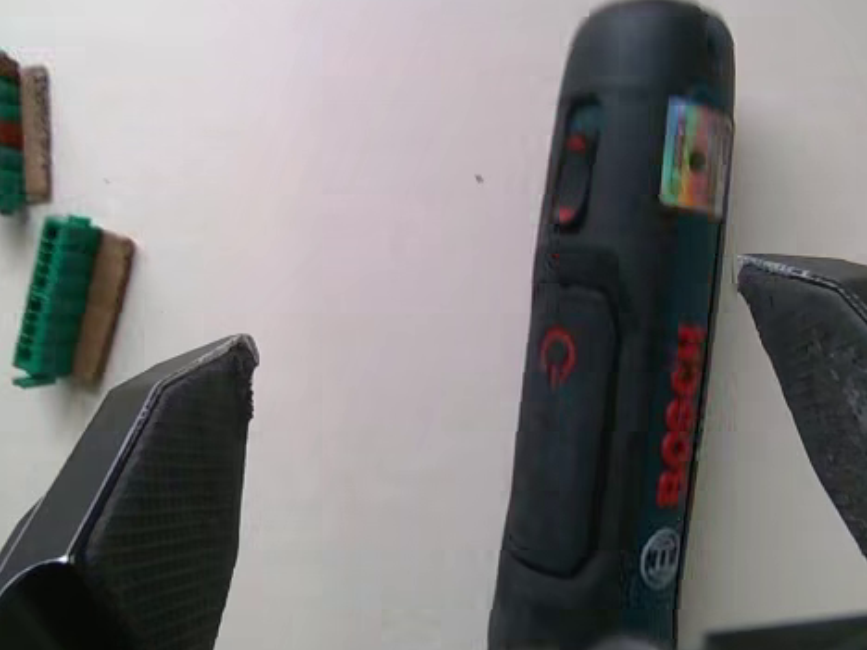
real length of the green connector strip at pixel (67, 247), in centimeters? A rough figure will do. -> around 5 cm
